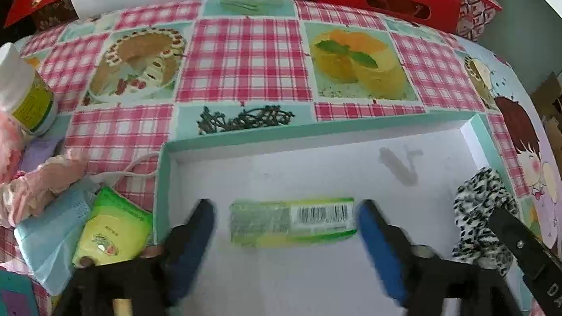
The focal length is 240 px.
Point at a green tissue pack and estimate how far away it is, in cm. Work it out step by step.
Location: (292, 221)
Endpoints: (292, 200), (293, 243)
Size in pixels = sqrt((293 - 292)^2 + (243 - 200)^2) = 43 px
Physical size: about 2.1 cm
Depth = focal length * physical size / size in pixels = 240 * 2.1 / 43 = 11.7 cm
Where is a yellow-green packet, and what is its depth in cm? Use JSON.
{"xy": [111, 233], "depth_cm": 11.8}
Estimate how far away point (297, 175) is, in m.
0.178
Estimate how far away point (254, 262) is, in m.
0.145
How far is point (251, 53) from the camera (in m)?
0.238
